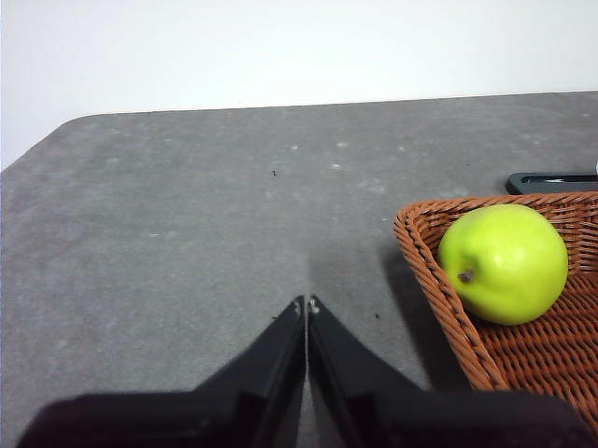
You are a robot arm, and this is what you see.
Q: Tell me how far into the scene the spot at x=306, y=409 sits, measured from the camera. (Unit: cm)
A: It's roughly 23.8 cm from the lens.
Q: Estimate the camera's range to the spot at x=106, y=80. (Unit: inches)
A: Somewhere near 26.8 in.
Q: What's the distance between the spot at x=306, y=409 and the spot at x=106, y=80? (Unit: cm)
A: Estimated: 64.0 cm.
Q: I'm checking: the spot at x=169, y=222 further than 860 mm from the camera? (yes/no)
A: no
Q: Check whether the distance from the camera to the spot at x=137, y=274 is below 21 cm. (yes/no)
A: no
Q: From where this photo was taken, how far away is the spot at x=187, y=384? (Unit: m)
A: It's about 0.255 m away.
